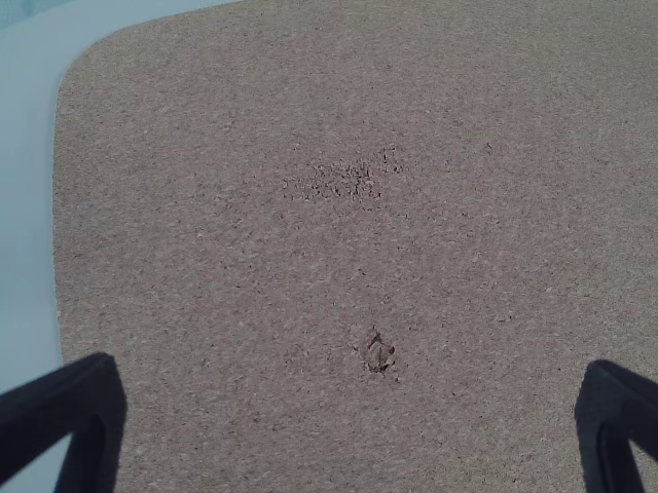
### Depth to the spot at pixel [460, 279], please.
Seen from the camera, the spot at pixel [460, 279] lies at a depth of 21.5 centimeters.

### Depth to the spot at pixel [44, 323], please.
Seen from the camera, the spot at pixel [44, 323] lies at a depth of 19.6 centimeters.

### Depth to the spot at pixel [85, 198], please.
Seen from the camera, the spot at pixel [85, 198] lies at a depth of 21.6 centimeters.

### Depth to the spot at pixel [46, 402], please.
Seen from the camera, the spot at pixel [46, 402] lies at a depth of 6.8 centimeters.

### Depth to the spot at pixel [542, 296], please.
Seen from the camera, the spot at pixel [542, 296] lies at a depth of 21.5 centimeters.

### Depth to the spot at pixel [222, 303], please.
Seen from the camera, the spot at pixel [222, 303] lies at a depth of 20.4 centimeters.

